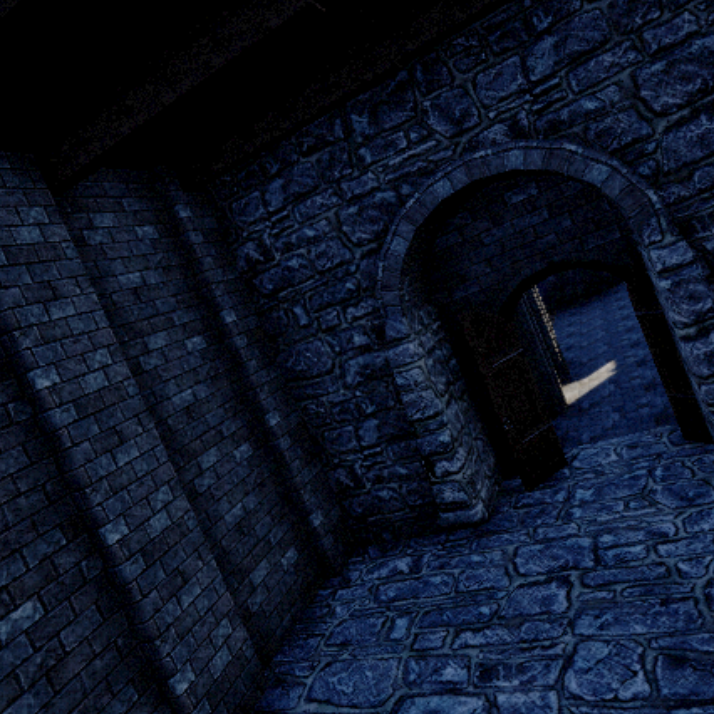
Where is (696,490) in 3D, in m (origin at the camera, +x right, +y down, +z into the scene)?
(3.77, 1.45, 6.05)

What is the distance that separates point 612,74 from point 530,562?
524 cm

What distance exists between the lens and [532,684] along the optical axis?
4.52 meters

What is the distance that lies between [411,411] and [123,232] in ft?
13.5

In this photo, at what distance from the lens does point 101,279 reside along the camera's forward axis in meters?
5.79

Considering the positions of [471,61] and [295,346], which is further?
[295,346]

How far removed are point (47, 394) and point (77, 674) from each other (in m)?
2.28

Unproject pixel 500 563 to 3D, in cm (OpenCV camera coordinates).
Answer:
(164, 233, 626)

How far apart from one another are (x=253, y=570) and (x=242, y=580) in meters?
0.22

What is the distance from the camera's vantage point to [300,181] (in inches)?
271

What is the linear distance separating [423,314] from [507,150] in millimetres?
2483

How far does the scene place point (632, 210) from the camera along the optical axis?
5.50 m

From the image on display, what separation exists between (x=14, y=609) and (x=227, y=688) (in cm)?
224

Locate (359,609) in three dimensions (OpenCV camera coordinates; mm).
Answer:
(34, 2963, 6572)

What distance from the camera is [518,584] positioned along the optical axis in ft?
19.0

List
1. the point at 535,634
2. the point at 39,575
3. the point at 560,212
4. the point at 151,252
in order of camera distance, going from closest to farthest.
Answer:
the point at 39,575, the point at 535,634, the point at 151,252, the point at 560,212

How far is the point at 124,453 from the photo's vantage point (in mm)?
5209

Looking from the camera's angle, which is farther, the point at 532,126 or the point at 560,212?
the point at 560,212

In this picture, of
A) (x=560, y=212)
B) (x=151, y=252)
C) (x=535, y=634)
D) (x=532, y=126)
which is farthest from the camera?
(x=560, y=212)

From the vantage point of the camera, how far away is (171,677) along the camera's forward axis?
5010 millimetres

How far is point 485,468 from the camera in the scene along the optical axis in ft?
25.2

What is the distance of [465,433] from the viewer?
7.41 m

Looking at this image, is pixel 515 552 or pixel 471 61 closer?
pixel 471 61
